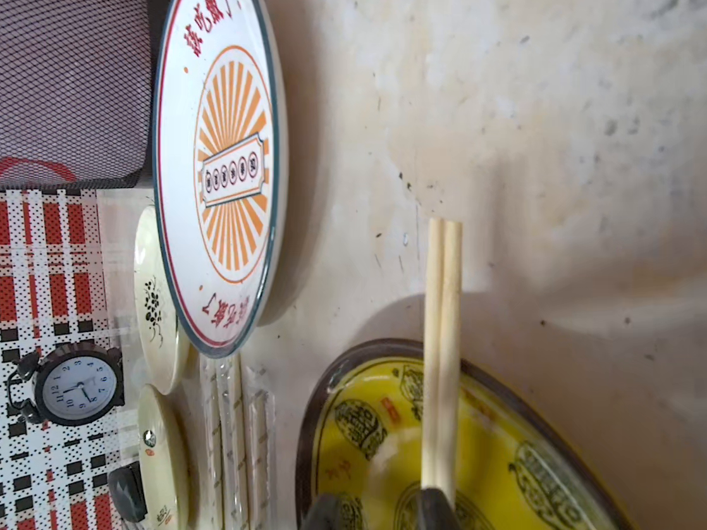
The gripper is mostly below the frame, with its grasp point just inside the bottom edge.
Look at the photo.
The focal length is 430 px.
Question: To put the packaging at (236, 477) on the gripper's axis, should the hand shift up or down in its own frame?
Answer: down

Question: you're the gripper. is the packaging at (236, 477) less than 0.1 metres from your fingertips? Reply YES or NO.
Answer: NO

